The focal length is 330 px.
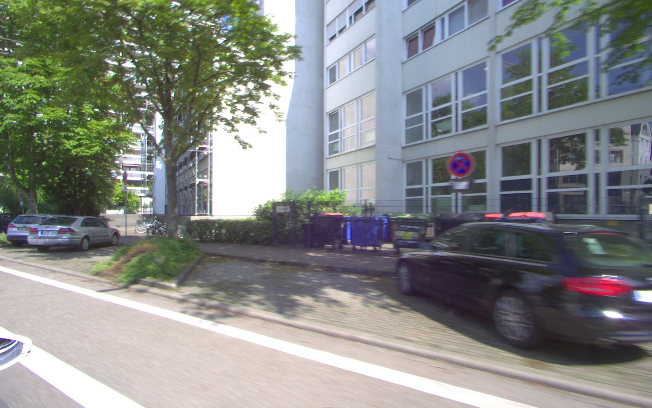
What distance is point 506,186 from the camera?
1364 cm

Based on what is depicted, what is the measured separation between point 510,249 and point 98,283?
327 inches

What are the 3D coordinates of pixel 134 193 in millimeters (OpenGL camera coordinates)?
(-28178, 2410, -48975)

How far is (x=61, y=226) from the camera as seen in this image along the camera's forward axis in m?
13.1

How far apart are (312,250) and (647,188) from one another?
10.9 m

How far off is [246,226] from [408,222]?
7.74m

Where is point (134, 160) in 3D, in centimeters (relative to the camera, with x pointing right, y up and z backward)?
(-3447, 861, -6005)

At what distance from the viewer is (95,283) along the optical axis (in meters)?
7.53

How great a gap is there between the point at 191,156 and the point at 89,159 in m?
6.11

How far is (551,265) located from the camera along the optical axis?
3.67m

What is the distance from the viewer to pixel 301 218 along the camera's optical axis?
616 inches

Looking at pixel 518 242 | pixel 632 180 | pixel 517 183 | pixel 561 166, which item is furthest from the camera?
pixel 561 166

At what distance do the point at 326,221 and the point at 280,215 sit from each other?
308 centimetres

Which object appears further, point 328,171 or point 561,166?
point 328,171

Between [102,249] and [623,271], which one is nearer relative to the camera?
[623,271]

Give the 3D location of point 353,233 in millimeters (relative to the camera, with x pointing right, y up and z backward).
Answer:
(1025, -833, -12698)

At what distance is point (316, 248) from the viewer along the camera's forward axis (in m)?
13.5

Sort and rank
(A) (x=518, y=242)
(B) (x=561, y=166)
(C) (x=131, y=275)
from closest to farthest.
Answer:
(A) (x=518, y=242) < (C) (x=131, y=275) < (B) (x=561, y=166)

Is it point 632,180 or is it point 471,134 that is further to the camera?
point 471,134

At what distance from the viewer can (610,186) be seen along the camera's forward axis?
35.3 feet

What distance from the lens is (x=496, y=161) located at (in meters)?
14.0

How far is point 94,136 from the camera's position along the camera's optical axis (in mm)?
19425

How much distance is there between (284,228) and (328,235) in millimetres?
3000
